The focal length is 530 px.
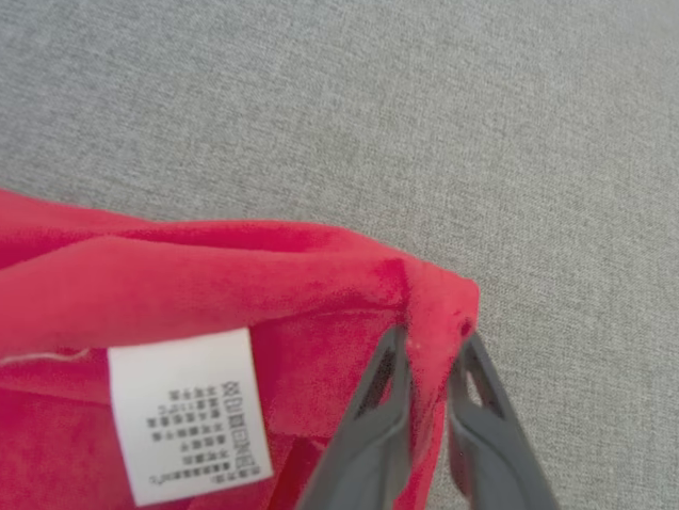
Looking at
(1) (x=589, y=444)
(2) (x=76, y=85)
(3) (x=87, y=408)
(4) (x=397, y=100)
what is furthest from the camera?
(4) (x=397, y=100)

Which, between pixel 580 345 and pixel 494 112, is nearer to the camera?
pixel 580 345

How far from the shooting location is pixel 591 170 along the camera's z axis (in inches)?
8.04

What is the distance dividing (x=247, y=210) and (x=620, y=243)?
0.450 ft

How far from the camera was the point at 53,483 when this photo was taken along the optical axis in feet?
0.406

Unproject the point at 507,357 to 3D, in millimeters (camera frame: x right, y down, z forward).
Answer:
(54, 32, 160)

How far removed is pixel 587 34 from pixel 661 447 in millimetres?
194

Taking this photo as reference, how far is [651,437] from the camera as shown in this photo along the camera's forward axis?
0.515 ft

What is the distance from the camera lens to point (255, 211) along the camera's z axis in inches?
6.53

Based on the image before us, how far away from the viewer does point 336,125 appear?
18.6 cm

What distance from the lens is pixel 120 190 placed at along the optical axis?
0.531 ft

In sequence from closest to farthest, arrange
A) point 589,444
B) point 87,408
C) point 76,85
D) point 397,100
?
point 87,408 < point 589,444 < point 76,85 < point 397,100

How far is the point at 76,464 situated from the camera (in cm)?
12.6

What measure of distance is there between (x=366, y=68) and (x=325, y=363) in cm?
11.6

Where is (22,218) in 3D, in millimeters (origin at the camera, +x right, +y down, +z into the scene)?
(-72, -8, 139)

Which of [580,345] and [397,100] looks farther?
[397,100]

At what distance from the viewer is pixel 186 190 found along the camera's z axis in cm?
16.5

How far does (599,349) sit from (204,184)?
138 mm

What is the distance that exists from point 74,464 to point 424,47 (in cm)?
18.0

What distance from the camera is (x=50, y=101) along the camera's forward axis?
170 millimetres

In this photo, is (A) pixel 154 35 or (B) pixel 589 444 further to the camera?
(A) pixel 154 35

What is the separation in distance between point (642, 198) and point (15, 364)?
8.53 inches

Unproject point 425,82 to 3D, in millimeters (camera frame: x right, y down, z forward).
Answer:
(33, -64, 204)
